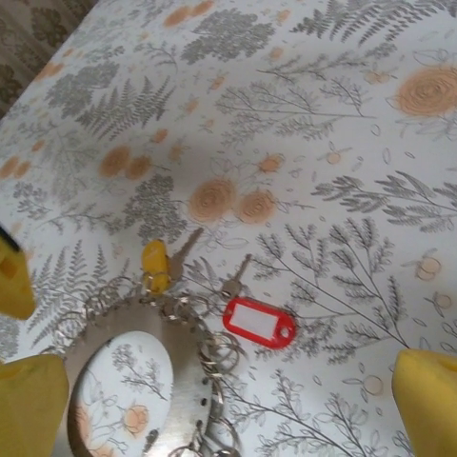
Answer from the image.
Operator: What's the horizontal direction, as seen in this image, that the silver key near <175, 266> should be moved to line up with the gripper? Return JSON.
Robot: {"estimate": "right"}
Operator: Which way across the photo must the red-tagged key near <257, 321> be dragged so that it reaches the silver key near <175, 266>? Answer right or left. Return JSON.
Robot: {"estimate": "left"}
